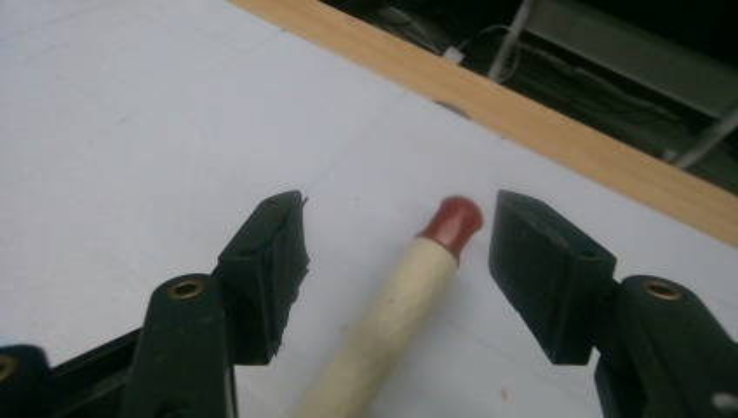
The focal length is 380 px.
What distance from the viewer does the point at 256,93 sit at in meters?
0.262

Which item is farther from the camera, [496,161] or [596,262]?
[496,161]

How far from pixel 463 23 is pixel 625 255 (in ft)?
5.128

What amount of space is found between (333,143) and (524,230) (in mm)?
172

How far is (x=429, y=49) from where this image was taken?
1.599 m

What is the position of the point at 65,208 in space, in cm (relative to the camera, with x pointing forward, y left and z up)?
(18.7, 15.1, 0.0)

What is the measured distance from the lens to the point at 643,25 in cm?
118.7

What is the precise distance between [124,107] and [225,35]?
0.105 m

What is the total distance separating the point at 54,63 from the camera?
24.8 cm

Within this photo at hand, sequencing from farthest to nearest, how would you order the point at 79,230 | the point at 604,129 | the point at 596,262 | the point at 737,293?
the point at 604,129 → the point at 737,293 → the point at 79,230 → the point at 596,262

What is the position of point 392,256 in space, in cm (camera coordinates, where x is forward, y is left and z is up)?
(19.9, -1.3, -2.5)

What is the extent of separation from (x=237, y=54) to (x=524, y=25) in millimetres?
1337

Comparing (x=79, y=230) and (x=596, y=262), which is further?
(x=79, y=230)

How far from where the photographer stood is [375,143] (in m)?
0.249

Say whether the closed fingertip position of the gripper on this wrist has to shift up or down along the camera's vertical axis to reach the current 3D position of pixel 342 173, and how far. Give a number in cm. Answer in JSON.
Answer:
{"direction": "up", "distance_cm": 2.8}

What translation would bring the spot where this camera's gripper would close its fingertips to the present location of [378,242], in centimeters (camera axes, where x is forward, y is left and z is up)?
(9.1, 0.3, -1.2)

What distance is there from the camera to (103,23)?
28.2 centimetres

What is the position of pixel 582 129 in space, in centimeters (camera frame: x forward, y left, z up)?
(32.8, -18.6, 6.9)

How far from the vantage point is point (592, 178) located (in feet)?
0.945

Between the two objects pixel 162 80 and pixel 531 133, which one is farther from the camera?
pixel 531 133

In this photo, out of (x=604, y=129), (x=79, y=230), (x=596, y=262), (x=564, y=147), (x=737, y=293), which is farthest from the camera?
(x=604, y=129)

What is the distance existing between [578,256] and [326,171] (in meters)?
0.171

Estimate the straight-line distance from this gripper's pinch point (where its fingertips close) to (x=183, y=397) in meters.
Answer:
0.075

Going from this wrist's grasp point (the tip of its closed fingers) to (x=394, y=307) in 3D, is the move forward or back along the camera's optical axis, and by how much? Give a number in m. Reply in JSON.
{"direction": "forward", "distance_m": 0.048}

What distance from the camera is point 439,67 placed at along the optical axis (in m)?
0.352

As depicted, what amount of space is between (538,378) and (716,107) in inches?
61.39

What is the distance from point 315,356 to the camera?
0.536 feet
